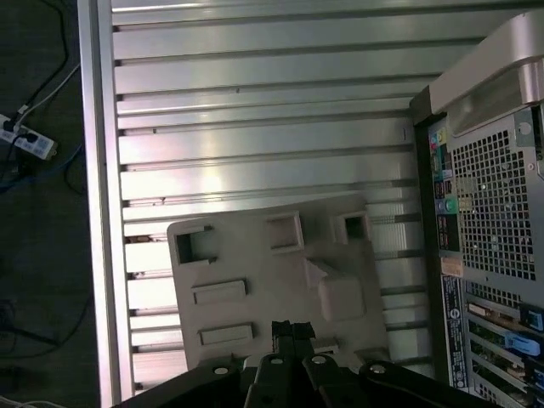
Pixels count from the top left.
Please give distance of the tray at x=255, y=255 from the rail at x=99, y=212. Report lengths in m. roughly 0.177 meters
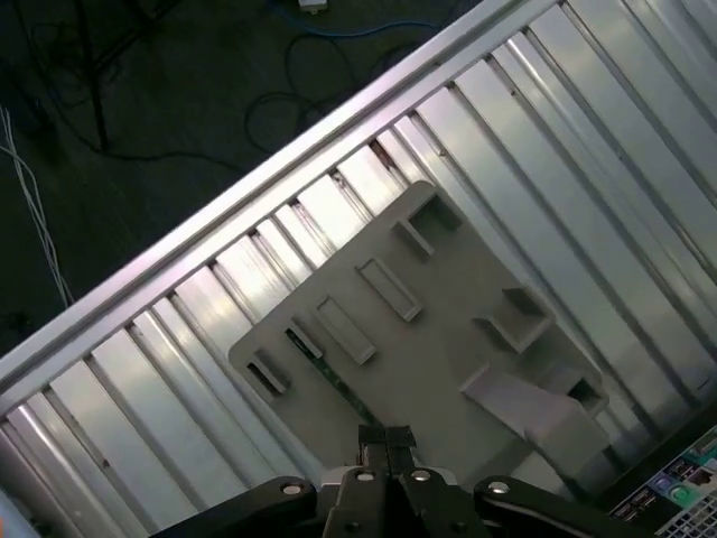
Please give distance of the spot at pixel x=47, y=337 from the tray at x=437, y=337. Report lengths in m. roughly 0.299 meters
